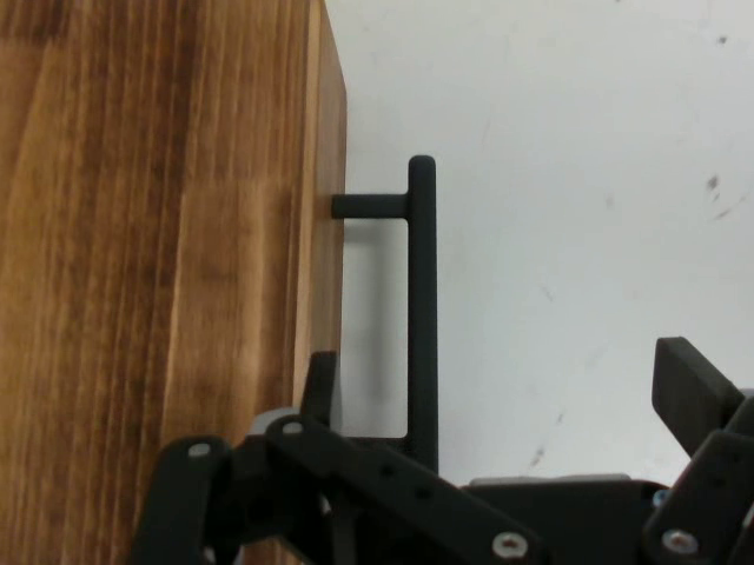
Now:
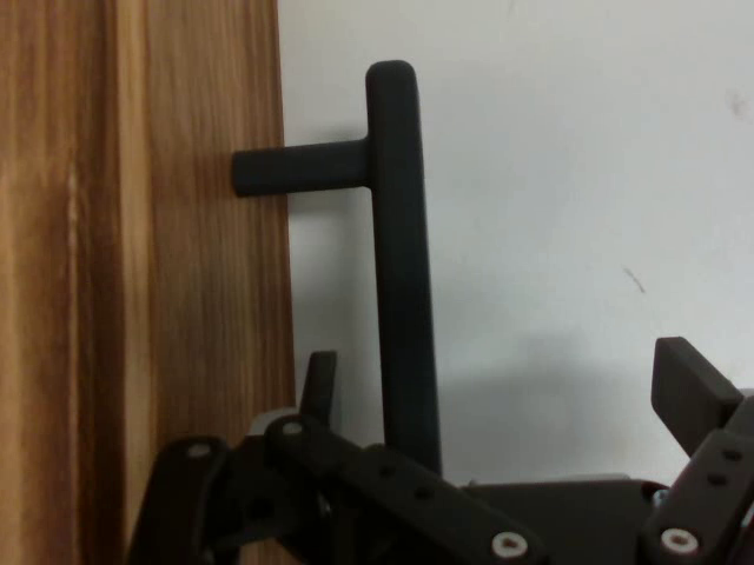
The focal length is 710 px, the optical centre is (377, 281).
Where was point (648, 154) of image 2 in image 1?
[557, 225]
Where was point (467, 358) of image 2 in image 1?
[445, 334]
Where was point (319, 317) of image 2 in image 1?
[356, 304]
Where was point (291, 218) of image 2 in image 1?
[345, 239]
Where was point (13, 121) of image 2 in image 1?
[266, 160]
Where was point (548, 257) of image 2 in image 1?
[497, 278]
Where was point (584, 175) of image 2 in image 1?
[520, 234]
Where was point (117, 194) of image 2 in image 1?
[305, 199]
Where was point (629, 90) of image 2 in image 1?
[548, 188]
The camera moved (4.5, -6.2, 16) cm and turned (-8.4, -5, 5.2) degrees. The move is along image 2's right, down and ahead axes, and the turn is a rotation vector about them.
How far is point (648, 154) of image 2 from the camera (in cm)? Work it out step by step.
Match in image 1: (557, 225)
Lens distortion: small
Without the rotation = (557, 225) rotated by (8.4, 5, -5.2) degrees = (619, 95)
Shift in y = 95 - 154 = -59 px
Pixels from centre = 95 - 281 = -186 px
Depth = (focal length * move down - pixels from centre * move ahead) / shift = (710 * (-6.2) - (-186) * 16) / (-59) = (-4402 - (-2976)) / (-59) = -1426 / (-59) = 24.2 cm
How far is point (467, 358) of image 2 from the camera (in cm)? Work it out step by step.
Match in image 1: (445, 334)
Lens distortion: small
Without the rotation = (445, 334) rotated by (8.4, 5, -5.2) degrees = (508, 220)
Shift in y = 220 - 358 = -138 px
Pixels from centre = 220 - 281 = -61 px
Depth = (focal length * move down - pixels from centre * move ahead) / shift = (710 * (-6.2) - (-61) * 16) / (-138) = (-4402 - (-976)) / (-138) = -3426 / (-138) = 24.8 cm
